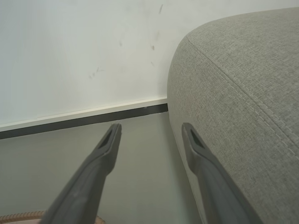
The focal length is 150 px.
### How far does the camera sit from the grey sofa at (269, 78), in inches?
About 5.1 inches

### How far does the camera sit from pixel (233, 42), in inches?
About 7.3 inches

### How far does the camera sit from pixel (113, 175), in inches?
About 16.6 inches

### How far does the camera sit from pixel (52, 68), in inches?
About 17.9 inches

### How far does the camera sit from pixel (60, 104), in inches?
About 20.9 inches

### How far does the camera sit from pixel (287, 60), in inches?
About 5.2 inches

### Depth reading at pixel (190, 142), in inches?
About 3.4 inches

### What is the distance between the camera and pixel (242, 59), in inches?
About 6.3 inches

